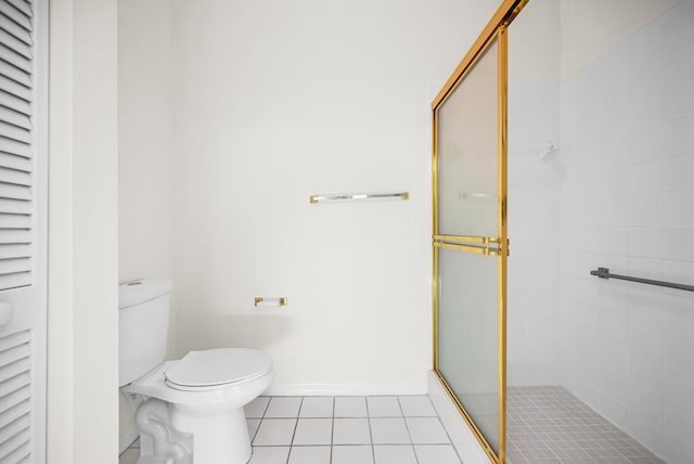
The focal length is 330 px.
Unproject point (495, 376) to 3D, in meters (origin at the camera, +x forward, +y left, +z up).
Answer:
(1.14, -0.52, -0.51)

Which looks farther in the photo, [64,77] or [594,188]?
[594,188]

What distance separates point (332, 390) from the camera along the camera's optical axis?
190cm

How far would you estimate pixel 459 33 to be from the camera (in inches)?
74.4

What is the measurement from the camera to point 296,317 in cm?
192

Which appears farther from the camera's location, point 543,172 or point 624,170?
point 543,172

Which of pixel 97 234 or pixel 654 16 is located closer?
pixel 97 234

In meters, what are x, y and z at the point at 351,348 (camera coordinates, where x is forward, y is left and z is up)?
(1.92, -0.03, -0.68)

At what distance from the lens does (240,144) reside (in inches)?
75.7

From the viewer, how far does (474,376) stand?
4.40 feet

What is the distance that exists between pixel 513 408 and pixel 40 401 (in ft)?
6.37

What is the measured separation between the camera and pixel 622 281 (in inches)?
60.1

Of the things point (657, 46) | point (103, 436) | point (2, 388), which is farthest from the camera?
point (657, 46)

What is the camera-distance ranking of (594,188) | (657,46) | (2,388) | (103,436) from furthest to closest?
(594,188) > (657,46) > (103,436) > (2,388)

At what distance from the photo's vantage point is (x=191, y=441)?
134 cm

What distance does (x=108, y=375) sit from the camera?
38.4 inches

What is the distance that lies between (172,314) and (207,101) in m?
1.27

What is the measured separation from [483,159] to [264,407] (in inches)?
65.6

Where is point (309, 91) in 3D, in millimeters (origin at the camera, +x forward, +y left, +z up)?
(1909, 219, 821)

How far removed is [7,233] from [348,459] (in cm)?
140

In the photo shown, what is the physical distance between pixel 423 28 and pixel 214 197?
61.7 inches

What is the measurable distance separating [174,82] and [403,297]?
1.85 metres

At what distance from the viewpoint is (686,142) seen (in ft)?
4.12
